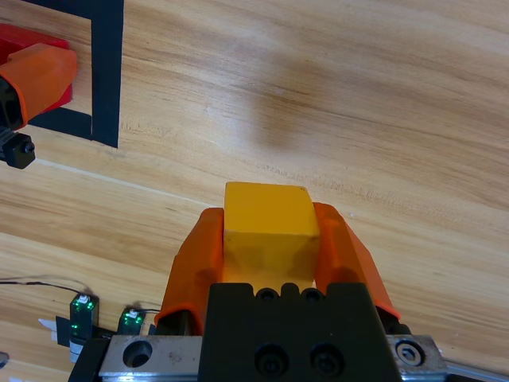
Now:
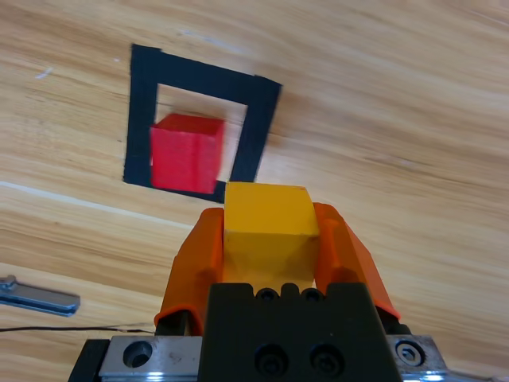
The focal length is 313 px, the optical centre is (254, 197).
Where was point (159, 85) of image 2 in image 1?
out of view
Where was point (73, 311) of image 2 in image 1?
out of view
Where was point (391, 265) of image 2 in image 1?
hidden
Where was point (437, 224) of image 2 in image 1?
[330, 169]
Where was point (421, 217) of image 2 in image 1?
[311, 160]
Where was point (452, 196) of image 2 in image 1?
[342, 135]
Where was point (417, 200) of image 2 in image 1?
[301, 138]
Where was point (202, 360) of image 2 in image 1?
on the gripper
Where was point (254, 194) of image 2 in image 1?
moved
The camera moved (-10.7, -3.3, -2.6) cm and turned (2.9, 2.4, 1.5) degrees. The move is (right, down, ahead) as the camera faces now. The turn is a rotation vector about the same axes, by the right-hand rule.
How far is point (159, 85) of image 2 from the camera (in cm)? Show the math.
In image 1: out of view, so can't triangulate
Estimated depth: about 21.4 cm
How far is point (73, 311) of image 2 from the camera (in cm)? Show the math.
In image 1: out of view, so can't triangulate
Estimated depth: about 30.7 cm
